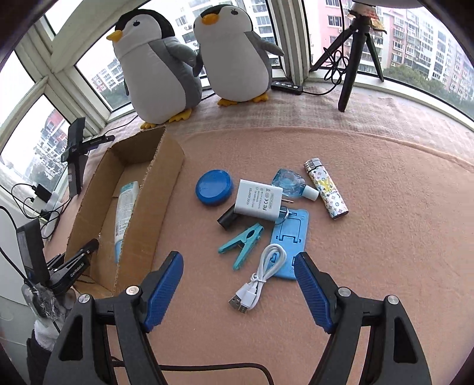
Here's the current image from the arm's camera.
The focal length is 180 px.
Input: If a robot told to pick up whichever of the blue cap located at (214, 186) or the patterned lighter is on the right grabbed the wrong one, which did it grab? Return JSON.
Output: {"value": "the blue cap"}
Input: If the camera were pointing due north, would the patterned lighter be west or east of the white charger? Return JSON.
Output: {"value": "east"}
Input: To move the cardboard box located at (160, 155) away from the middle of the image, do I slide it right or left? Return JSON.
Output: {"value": "left"}
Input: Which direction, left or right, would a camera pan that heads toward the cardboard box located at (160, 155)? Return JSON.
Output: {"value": "left"}
